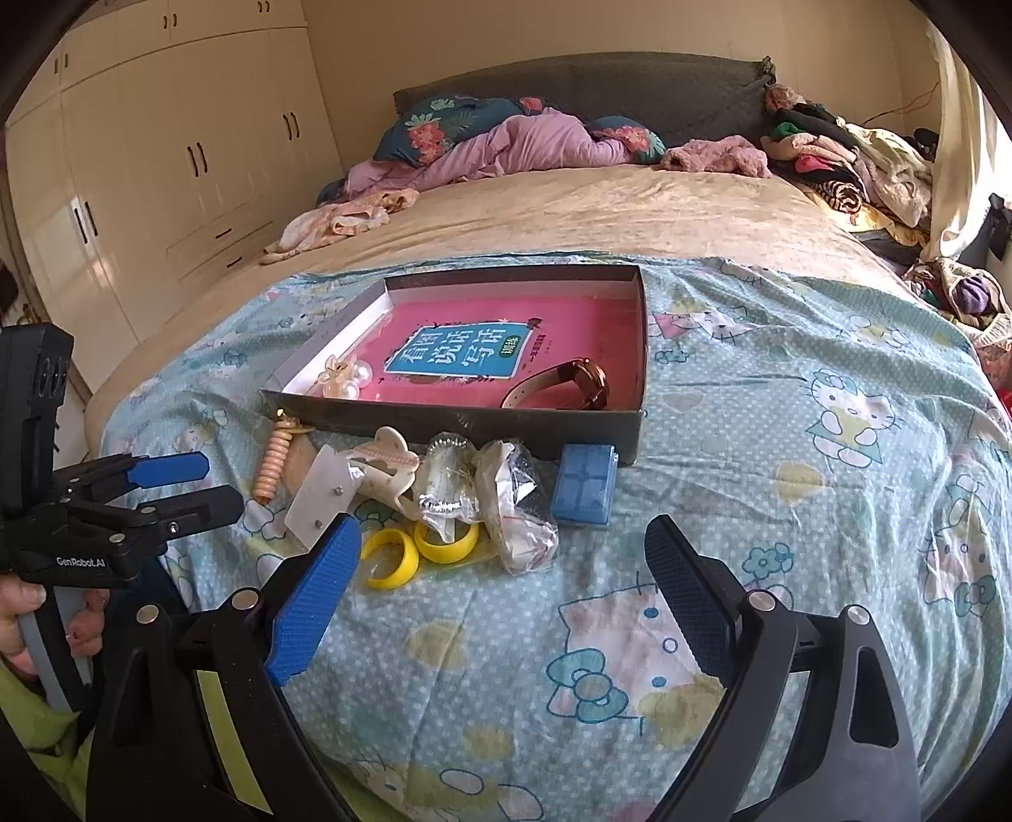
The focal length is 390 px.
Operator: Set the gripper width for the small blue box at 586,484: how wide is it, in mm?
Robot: 31 millimetres
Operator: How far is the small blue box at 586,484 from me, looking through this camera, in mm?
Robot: 199 millimetres
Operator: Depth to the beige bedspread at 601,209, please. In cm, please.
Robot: 68.9 centimetres
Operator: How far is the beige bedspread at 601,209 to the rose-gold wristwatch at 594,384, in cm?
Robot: 61.3 centimetres
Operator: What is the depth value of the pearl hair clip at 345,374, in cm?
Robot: 30.1 centimetres
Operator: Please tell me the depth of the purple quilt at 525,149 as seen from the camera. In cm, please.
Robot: 124.2 centimetres
